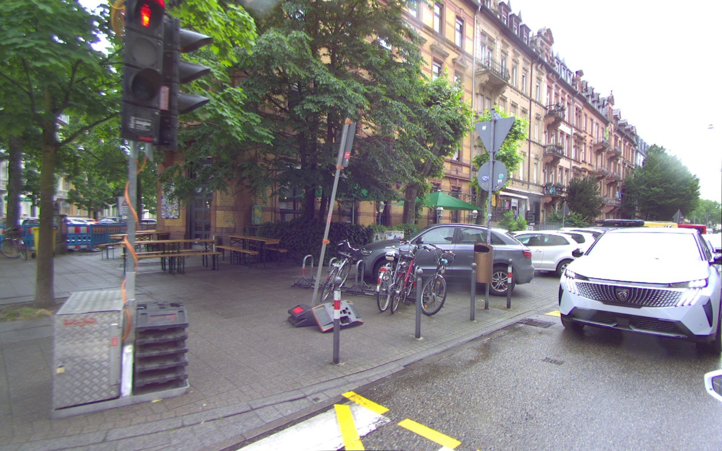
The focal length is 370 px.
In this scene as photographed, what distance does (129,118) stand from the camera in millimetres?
2964

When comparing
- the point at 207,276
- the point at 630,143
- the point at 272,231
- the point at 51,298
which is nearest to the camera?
the point at 51,298

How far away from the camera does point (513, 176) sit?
31.0 m

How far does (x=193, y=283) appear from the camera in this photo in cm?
782

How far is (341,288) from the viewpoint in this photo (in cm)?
770

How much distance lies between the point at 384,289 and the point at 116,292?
189 inches

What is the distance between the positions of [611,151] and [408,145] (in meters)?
54.8

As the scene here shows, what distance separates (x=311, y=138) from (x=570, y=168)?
40.8 meters

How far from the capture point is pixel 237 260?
11255mm

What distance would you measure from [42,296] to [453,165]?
2225cm

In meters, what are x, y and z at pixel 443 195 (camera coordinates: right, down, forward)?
(4.15, -1.62, 19.15)

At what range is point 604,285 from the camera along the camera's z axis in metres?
5.03

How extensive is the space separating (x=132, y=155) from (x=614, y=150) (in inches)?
2490

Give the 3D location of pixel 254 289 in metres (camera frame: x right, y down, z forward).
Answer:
(-2.20, 1.19, 7.45)

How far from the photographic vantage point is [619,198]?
60954 millimetres

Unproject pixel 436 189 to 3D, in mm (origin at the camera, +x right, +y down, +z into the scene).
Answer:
(3842, -1961, 19457)

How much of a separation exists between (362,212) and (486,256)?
1174 cm

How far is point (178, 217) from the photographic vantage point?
14.4m

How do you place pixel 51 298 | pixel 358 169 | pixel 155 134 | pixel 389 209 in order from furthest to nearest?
pixel 389 209
pixel 358 169
pixel 51 298
pixel 155 134

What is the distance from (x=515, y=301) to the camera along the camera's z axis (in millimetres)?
7749

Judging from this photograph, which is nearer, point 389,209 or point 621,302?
point 621,302

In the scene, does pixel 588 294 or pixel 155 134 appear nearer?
pixel 155 134

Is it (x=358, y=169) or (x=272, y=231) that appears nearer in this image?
(x=358, y=169)
